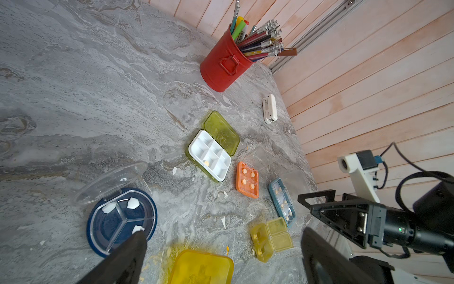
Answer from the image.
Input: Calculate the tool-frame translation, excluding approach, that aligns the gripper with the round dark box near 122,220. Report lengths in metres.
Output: Move 0.121 m left and 0.073 m down.
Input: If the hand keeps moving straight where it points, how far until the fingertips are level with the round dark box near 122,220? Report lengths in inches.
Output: Roughly 2.8 in.
